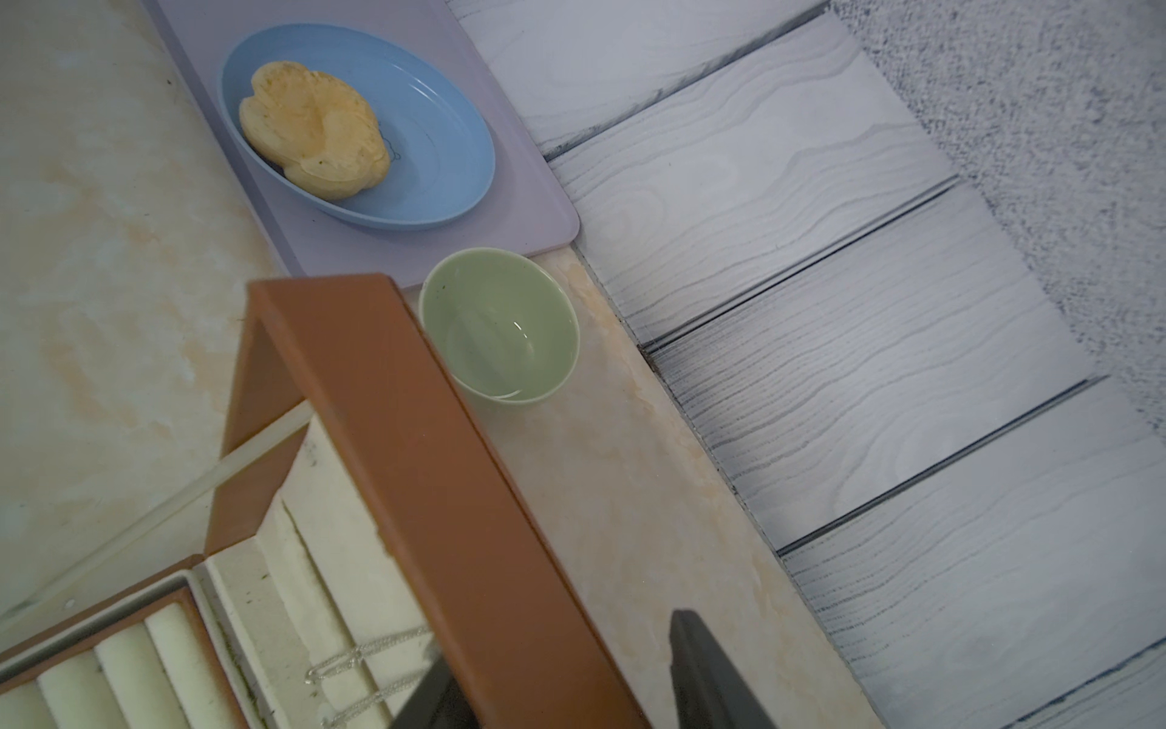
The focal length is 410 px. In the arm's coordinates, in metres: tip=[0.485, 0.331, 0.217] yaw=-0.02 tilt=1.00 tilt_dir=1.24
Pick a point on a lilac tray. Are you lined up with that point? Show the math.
Lilac tray: at (524, 219)
Where the gripper would land if it went straight down: (579, 620)
Error right in the image ≈ 0.027 m (measured parallel to the ground, though from here the point appears left of the landing spot)
Error up in the image ≈ 0.313 m
Image right, in the arm's axes = (cos(yaw), sin(yaw)) = (cos(-0.02), sin(-0.02)) = (1.000, -0.020)
Image up, in the arm's axes = (-sin(yaw), cos(yaw)) = (0.020, 1.000)
Move = error right · image right + error up · image up = 0.027 · (1.000, -0.020) + 0.313 · (0.020, 1.000) = (0.033, 0.312) m
Goal = tip + move = (0.485, 0.331) + (0.033, 0.312) = (0.518, 0.643) m
Distance to move = √(0.033² + 0.312²) = 0.314 m
Lined up (within 0.02 m)? 0.314 ≥ 0.02, so no
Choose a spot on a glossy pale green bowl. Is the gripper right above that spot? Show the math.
Glossy pale green bowl: at (500, 322)
Where the gripper would land if it went straight down: (579, 620)
Error right in the image ≈ 0.010 m (measured parallel to the ground, though from here the point appears left of the landing spot)
Error up in the image ≈ 0.184 m
Image right, in the arm's axes = (cos(yaw), sin(yaw)) = (cos(-0.02), sin(-0.02)) = (1.000, -0.020)
Image up, in the arm's axes = (-sin(yaw), cos(yaw)) = (0.020, 1.000)
Move = error right · image right + error up · image up = 0.010 · (1.000, -0.020) + 0.184 · (0.020, 1.000) = (0.014, 0.184) m
Goal = tip + move = (0.485, 0.331) + (0.014, 0.184) = (0.499, 0.515) m
Distance to move = √(0.014² + 0.184²) = 0.185 m
Lined up (within 0.02 m)? 0.185 ≥ 0.02, so no
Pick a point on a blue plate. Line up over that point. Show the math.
Blue plate: at (435, 130)
Where the gripper would land if it went straight down: (579, 620)
Error right in the image ≈ -0.066 m
Error up in the image ≈ 0.371 m
Image right, in the arm's axes = (cos(yaw), sin(yaw)) = (cos(-0.02), sin(-0.02)) = (1.000, -0.020)
Image up, in the arm's axes = (-sin(yaw), cos(yaw)) = (0.020, 1.000)
Move = error right · image right + error up · image up = -0.066 · (1.000, -0.020) + 0.371 · (0.020, 1.000) = (-0.059, 0.372) m
Goal = tip + move = (0.485, 0.331) + (-0.059, 0.372) = (0.426, 0.703) m
Distance to move = √((-0.059)² + 0.372²) = 0.377 m
Already lined up (within 0.02 m)? 0.377 ≥ 0.02, so no
